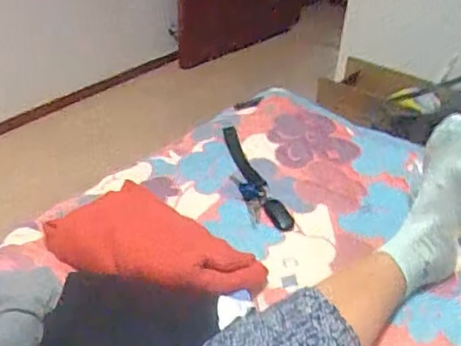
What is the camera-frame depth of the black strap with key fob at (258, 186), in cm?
88.2
